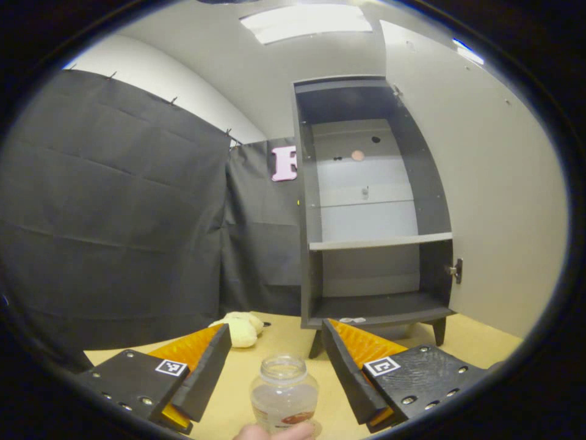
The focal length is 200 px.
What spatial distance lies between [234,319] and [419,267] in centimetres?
59.5

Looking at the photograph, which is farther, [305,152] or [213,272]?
[213,272]

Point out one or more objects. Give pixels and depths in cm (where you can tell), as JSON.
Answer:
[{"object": "table", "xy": [455, 342]}, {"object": "yellow plush", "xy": [240, 327], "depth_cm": 39.9}, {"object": "bottle", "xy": [284, 393]}, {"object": "cabinet", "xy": [372, 208], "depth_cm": 61.5}]

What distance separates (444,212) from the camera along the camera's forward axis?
1.210 ft

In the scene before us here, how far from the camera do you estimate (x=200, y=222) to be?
955 millimetres

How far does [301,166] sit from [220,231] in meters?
0.775

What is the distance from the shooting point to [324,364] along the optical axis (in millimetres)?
322

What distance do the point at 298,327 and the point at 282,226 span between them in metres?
0.579

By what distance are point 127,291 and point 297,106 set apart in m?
1.016

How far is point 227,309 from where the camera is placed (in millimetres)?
911

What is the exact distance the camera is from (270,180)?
1123 millimetres

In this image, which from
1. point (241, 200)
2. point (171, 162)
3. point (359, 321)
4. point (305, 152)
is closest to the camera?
point (359, 321)

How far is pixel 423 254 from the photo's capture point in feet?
1.658

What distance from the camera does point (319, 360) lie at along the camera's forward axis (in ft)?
1.121

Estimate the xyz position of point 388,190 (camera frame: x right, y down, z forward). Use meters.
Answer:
(0.331, -0.113, 0.612)

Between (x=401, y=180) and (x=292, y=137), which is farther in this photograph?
(x=292, y=137)

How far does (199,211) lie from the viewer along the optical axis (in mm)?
969

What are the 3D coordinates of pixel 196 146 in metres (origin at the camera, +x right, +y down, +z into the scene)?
(-0.563, -0.497, 0.980)
